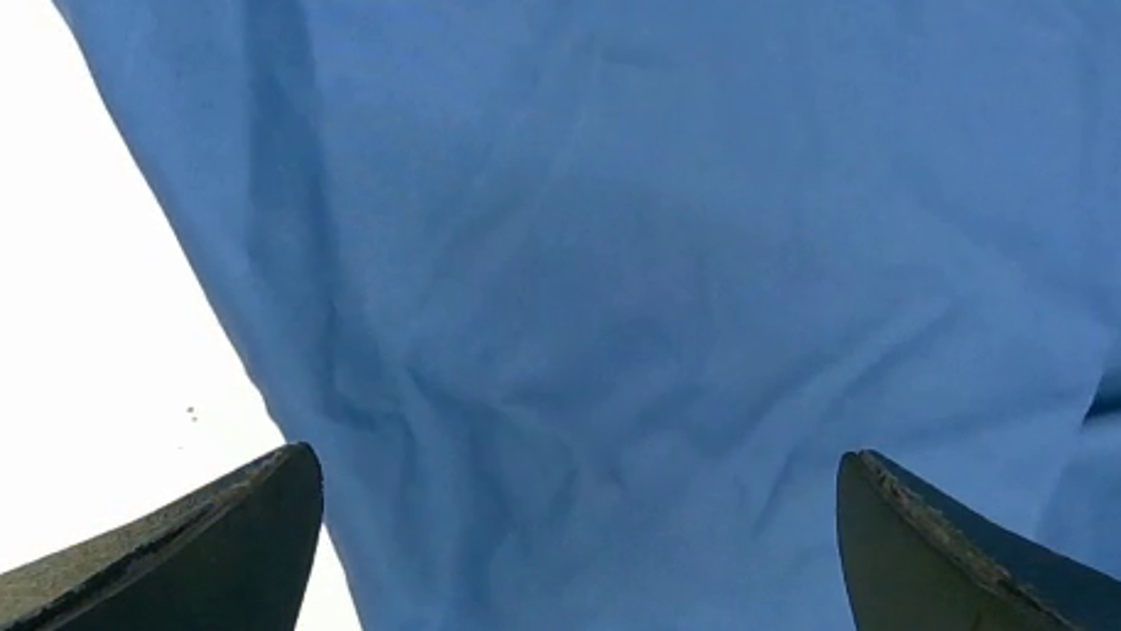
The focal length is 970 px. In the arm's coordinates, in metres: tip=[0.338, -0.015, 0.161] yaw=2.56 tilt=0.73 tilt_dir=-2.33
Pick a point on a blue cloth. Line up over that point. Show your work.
Blue cloth: at (631, 136)
Spot straight below the gripper: (527, 332)
Gap right in the picture ~ 0.031 m
Gap up in the picture ~ 0.057 m
Picture right, in the arm's axes = (cos(yaw), sin(yaw)) = (cos(2.56), sin(2.56)) = (-0.836, 0.549)
Picture up, in the arm's axes = (-sin(yaw), cos(yaw)) = (-0.549, -0.836)
Move = gap right * picture right + gap up * picture up = 0.031 * (-0.836, 0.549) + 0.057 * (-0.549, -0.836) = (-0.057, -0.031) m
Target = tip + move = (0.338, -0.015) + (-0.057, -0.031) = (0.281, -0.046) m
Distance to move = sqrt((-0.057)**2 + (-0.031)**2) = 0.065 m
Lined up before the move (within 0.02 m)? 0.065 >= 0.02, so no
